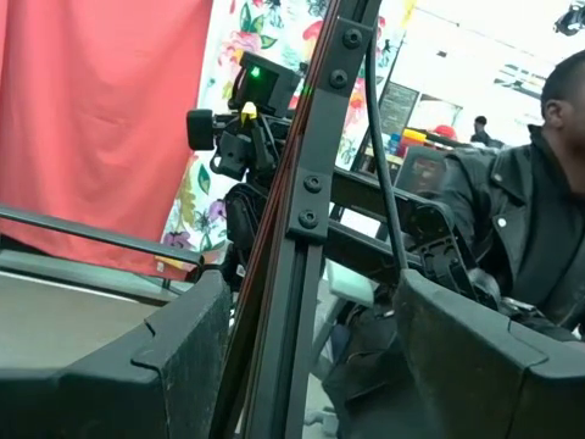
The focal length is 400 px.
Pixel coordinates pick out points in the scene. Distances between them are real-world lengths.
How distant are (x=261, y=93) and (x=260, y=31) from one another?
1.349 m

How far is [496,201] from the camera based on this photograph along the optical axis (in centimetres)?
62.5

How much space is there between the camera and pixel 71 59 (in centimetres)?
144.7

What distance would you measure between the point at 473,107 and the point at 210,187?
2.741 m

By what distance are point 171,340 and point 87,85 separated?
5.651 ft

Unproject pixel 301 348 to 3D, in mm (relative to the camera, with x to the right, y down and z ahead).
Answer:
(3, 46, 140)

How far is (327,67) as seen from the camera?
0.192 m

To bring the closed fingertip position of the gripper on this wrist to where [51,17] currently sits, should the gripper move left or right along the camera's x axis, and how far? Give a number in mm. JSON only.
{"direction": "left", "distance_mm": 866}

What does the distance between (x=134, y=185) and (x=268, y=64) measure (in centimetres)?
140.3

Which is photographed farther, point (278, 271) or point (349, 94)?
point (349, 94)

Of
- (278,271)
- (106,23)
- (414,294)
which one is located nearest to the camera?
(414,294)

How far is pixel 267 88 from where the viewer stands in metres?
0.441

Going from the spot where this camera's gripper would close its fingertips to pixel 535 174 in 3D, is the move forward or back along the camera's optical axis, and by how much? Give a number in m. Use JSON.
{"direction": "forward", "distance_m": 0.528}

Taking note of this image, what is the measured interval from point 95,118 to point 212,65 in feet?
1.729

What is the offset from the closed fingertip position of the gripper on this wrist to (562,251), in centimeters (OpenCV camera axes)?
(41.8, 3.1, 52.4)

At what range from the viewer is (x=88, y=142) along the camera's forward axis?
1.567 meters

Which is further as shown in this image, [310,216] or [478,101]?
[478,101]

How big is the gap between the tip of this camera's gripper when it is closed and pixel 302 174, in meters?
0.078

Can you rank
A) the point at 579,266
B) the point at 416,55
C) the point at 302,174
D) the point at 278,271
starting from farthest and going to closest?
the point at 416,55
the point at 579,266
the point at 302,174
the point at 278,271

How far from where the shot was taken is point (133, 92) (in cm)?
159.0

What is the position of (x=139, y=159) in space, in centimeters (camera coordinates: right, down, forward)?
(-65.5, -25.8, 165.8)

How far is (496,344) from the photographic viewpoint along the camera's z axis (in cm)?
6.6

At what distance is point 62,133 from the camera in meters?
1.513

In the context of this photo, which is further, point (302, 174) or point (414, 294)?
point (302, 174)

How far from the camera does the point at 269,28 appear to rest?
5.336ft

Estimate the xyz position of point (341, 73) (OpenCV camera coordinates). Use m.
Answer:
(0.023, -0.070, 0.191)

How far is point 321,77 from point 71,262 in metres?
1.759
